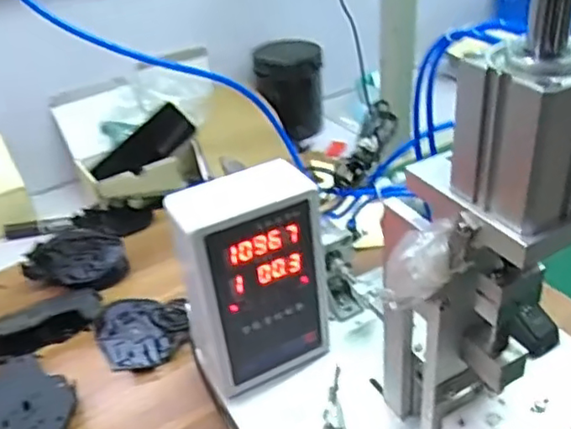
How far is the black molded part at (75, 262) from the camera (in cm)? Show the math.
Edges: (21, 263), (129, 270)
Real span ≈ 12.7 cm
Span in the image = √((129 - 21)² + (270 - 263)²) = 108 px
Focal length ≈ 610 px
Distance from the camera = focal length · real span / span in the image = 610 · 12.7 / 108 = 71.7 cm
